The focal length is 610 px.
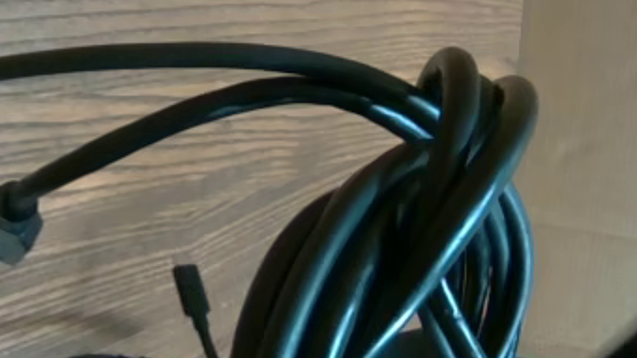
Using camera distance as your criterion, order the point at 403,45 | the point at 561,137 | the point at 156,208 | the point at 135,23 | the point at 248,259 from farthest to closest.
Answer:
the point at 561,137, the point at 403,45, the point at 248,259, the point at 156,208, the point at 135,23

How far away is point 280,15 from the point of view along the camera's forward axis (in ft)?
1.313

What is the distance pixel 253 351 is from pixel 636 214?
854mm

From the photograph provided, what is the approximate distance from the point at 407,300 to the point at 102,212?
24.2cm

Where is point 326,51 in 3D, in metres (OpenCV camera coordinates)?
(0.005, -0.092, 0.453)

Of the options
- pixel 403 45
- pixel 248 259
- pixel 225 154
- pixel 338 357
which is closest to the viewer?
pixel 338 357

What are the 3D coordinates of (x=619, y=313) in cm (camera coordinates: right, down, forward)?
(40.7, 18.5, 85.3)

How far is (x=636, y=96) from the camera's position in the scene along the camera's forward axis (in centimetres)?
80.4

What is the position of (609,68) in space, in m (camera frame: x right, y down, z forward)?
(0.368, -0.139, 0.814)

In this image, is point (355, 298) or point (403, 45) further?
point (403, 45)

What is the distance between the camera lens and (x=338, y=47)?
46.7cm

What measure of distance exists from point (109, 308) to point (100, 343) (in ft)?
0.063

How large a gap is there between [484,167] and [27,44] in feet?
0.736

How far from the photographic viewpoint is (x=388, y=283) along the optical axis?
0.287 ft

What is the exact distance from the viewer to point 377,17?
51.2 centimetres

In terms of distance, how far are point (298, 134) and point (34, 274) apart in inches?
8.54

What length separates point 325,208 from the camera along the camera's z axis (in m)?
0.092

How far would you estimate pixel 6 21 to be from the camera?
0.242 meters

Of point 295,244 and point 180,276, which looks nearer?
point 295,244

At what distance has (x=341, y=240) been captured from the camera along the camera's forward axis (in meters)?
0.086

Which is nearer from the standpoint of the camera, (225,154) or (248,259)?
(225,154)

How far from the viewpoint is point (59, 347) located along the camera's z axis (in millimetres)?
282
